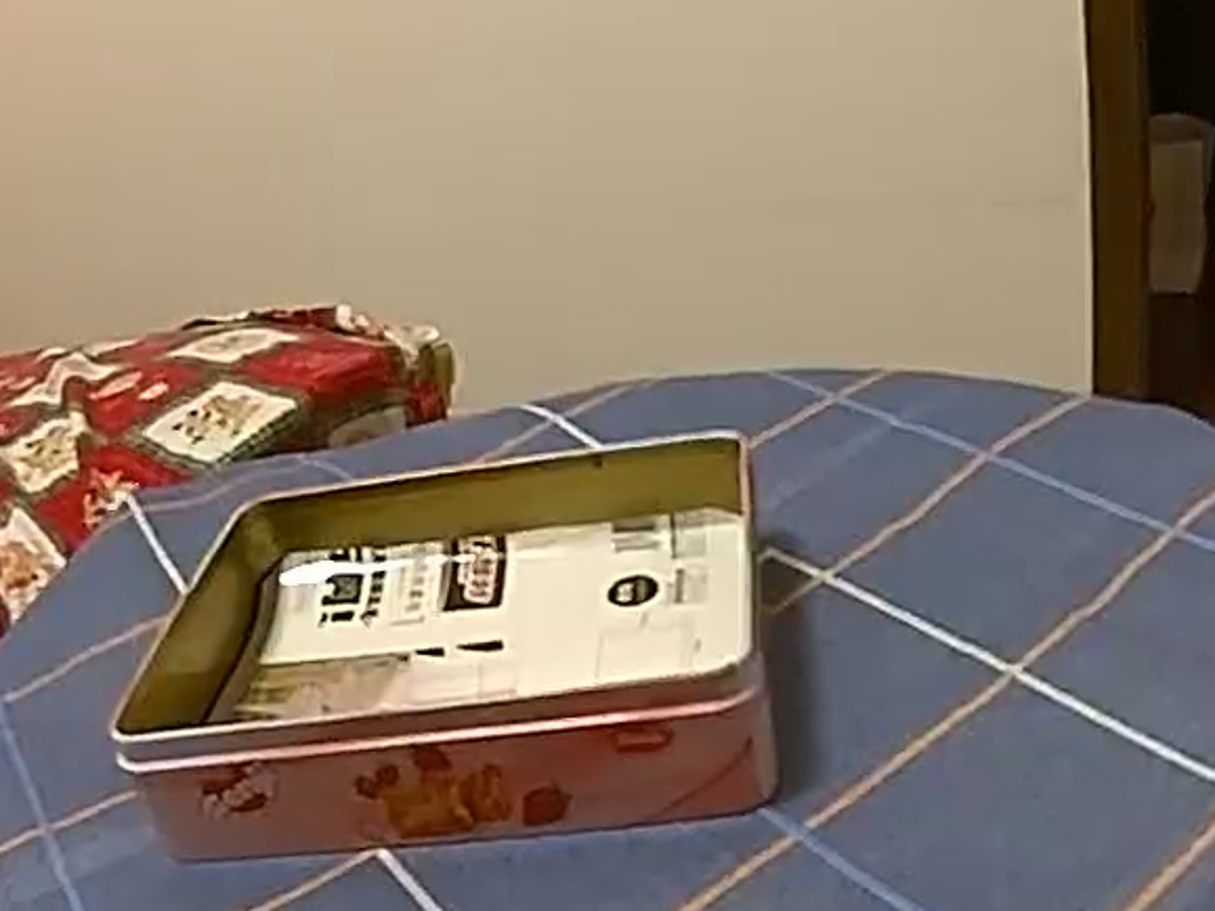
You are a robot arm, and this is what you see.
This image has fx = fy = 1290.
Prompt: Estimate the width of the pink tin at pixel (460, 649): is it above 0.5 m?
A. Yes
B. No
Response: B

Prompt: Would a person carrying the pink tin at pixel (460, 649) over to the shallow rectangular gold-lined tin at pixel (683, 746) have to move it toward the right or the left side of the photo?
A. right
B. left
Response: A

